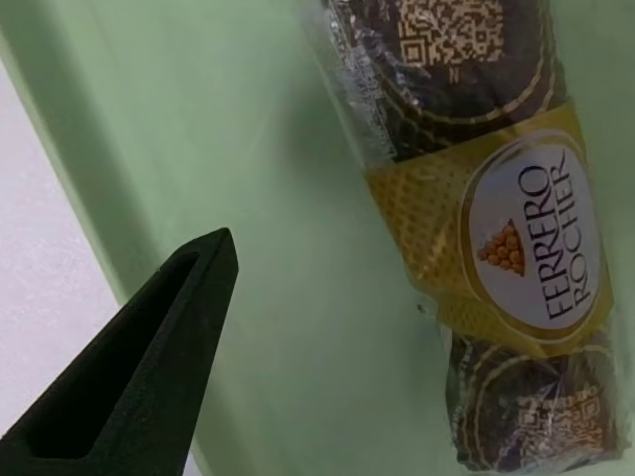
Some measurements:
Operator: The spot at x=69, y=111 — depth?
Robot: Close to 16.1cm.
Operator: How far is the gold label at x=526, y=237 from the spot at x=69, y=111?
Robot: Around 10.4cm.
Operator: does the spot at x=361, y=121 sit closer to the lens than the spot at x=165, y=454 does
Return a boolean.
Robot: False
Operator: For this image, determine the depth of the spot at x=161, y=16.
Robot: The camera is 15.2cm from the spot at x=161, y=16.
